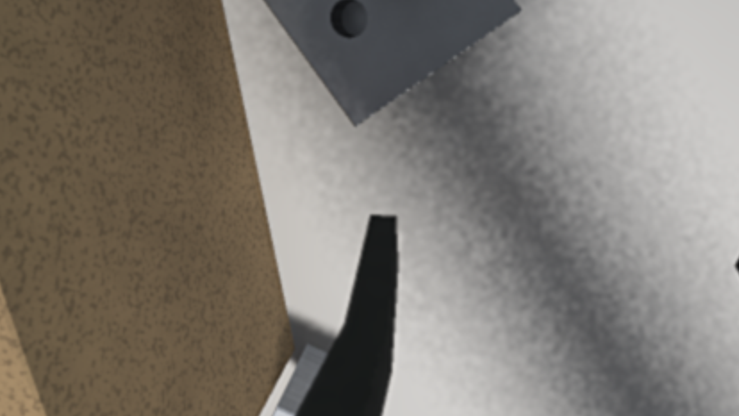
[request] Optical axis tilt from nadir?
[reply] 21°
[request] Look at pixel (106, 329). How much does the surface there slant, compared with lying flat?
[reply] 90°
